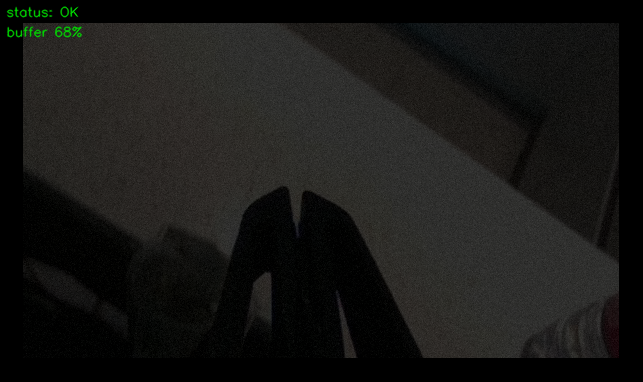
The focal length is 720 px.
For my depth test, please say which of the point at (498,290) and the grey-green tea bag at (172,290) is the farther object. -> point at (498,290)
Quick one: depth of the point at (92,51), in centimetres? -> 43.0
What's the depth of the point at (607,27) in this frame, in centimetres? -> 169.7
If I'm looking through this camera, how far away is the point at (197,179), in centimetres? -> 40.6
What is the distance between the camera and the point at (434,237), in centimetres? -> 44.9
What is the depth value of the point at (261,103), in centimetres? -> 45.7
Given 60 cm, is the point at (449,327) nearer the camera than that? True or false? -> true
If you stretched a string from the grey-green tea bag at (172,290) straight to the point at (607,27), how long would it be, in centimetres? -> 165.1
